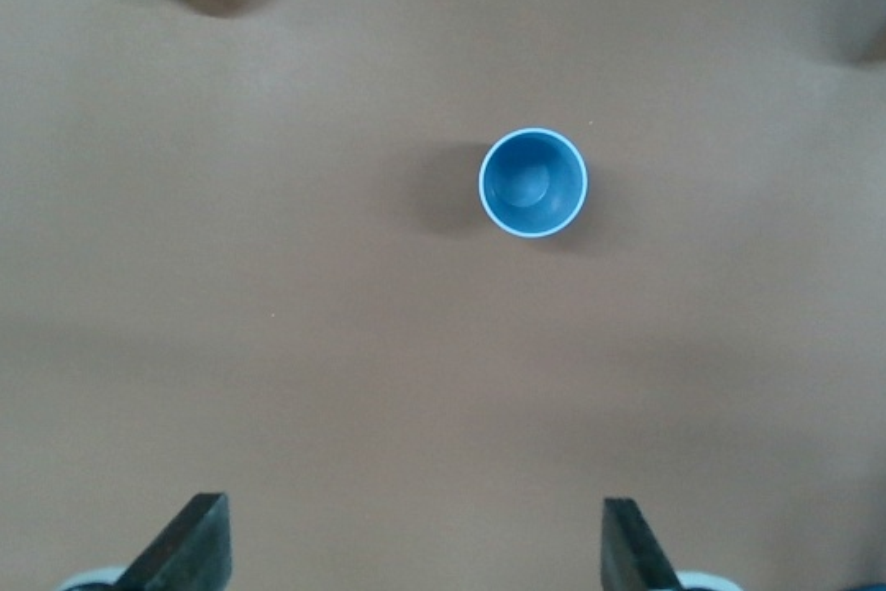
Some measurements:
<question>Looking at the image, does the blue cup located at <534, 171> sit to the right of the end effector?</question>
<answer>yes</answer>
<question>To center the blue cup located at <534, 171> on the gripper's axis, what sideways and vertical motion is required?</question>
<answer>Move 0.076 m right and 0.110 m up.</answer>
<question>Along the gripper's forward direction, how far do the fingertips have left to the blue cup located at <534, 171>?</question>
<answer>0.408 m or so.</answer>
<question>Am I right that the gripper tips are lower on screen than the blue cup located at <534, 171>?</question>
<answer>Yes.</answer>
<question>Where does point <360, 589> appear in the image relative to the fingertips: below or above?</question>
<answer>Point <360, 589> appears below the fingertips in the image.</answer>
